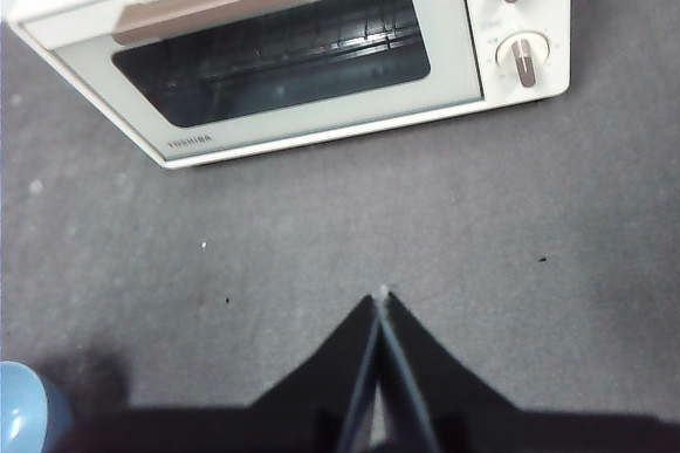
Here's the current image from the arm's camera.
Suppose the beige bar handle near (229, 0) gets bumped leftward in the photo. Does that move it toward the centre?
no
To get the beige bar handle farther from the gripper, should someone slide it left or right in the camera image?
left
